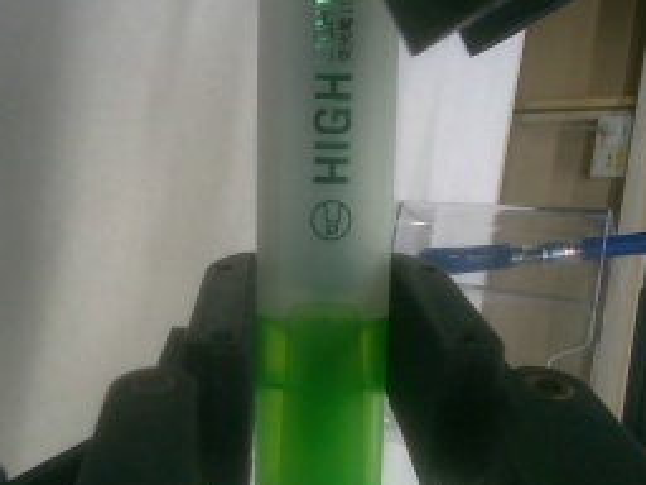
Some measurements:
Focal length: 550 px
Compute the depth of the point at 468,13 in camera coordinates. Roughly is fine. about 7 centimeters
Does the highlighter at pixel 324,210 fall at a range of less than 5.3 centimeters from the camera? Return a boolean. false
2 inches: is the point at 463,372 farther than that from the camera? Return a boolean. true
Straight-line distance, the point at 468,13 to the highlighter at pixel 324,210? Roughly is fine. about 3 centimeters
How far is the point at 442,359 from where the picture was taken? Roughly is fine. about 7 centimeters
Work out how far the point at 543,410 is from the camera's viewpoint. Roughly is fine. about 6 centimeters
